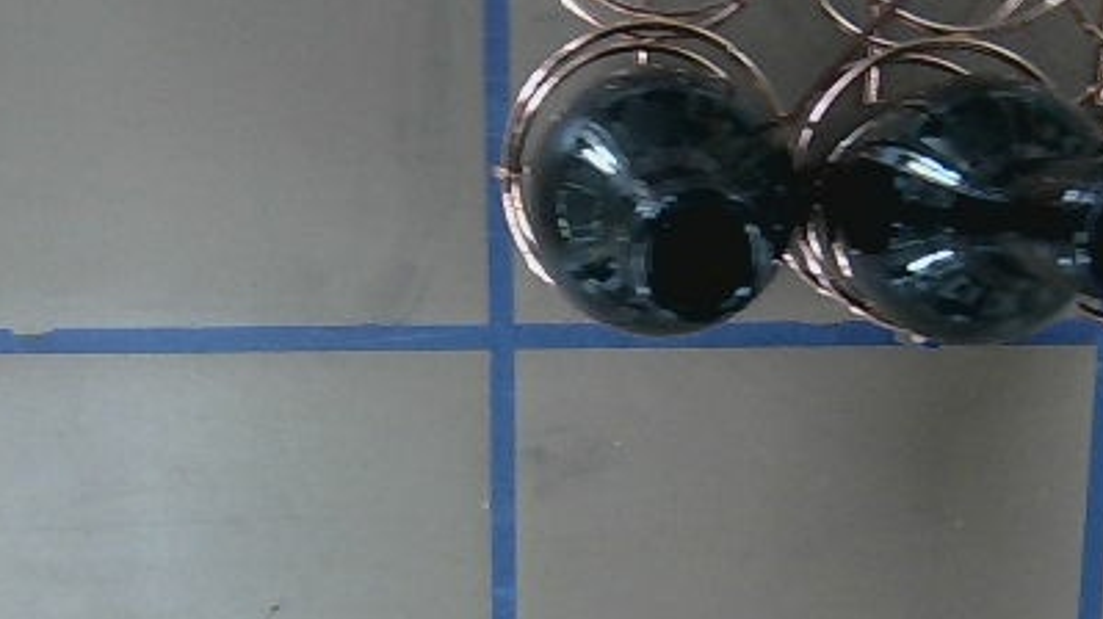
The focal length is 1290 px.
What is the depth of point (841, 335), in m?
0.50
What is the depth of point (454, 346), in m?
0.50
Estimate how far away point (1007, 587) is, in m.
0.52
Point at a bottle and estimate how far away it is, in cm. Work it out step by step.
Location: (979, 205)
Opposite edges: (962, 82), (1043, 325)
Apparent size = sqrt((1043 - 962)^2 + (325 - 82)^2) = 256 px
Actual size: about 6.7 cm
Distance from the camera = focal length * actual size / apparent size = 1290 * 6.7 / 256 = 33.8 cm
